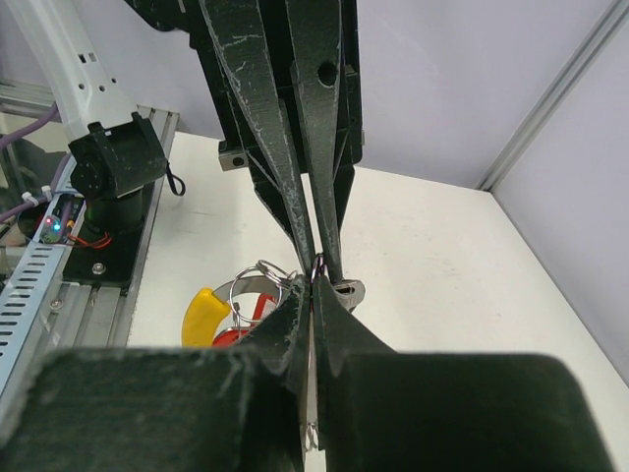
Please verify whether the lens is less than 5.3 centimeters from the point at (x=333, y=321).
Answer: no
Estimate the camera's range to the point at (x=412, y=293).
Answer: 57.0 centimeters
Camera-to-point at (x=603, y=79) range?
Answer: 69.2 centimeters
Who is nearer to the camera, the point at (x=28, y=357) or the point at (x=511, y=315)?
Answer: the point at (x=28, y=357)
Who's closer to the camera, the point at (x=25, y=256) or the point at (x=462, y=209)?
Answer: the point at (x=25, y=256)
